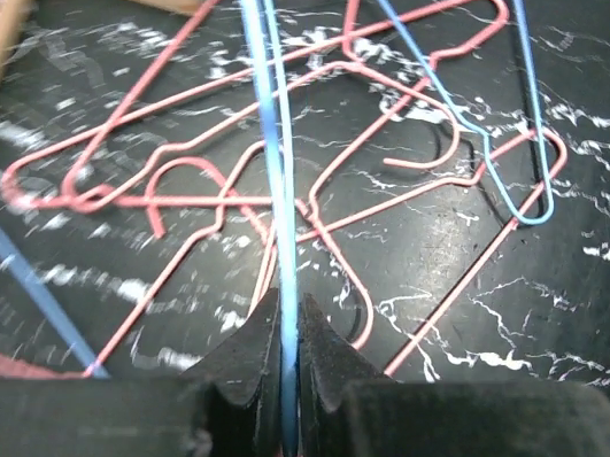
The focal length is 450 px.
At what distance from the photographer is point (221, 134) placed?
338mm

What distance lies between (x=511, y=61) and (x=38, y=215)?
375 mm

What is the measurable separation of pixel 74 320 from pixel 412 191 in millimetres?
260

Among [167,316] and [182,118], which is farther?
[182,118]

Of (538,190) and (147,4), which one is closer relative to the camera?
(538,190)

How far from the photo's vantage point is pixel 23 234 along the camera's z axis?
32.4 cm

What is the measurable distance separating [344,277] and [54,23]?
29.9cm

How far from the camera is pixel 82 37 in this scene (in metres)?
0.350

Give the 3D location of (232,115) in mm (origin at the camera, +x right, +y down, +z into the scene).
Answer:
(-54, -85, 340)

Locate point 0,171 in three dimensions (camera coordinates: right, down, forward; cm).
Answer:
(-22.8, -4.3, 33.2)

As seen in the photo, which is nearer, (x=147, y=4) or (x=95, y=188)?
(x=95, y=188)

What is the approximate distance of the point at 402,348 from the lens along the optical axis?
0.314 m

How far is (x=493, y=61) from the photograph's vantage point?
350 millimetres

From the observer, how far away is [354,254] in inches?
12.77

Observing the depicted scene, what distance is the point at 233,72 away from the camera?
13.63 inches

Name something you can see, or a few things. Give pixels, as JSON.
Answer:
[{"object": "blue hanger", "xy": [279, 196]}]

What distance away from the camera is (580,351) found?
315 millimetres

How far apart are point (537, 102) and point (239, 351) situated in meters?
0.332
